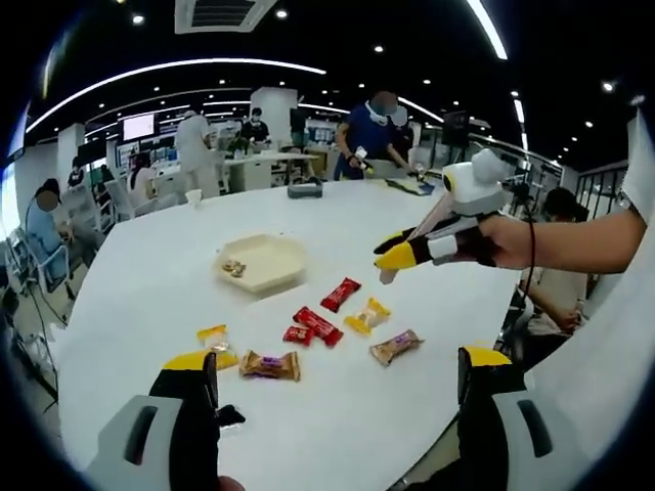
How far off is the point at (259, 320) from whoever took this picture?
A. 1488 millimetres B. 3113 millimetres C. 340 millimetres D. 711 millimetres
C. 340 millimetres
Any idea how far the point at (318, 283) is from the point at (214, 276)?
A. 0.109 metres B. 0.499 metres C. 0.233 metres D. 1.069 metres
C. 0.233 metres
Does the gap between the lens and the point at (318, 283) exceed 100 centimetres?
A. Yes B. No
B. No
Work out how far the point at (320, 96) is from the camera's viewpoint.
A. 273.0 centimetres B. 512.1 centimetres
B. 512.1 centimetres
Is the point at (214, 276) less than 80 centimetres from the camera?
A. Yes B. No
A. Yes
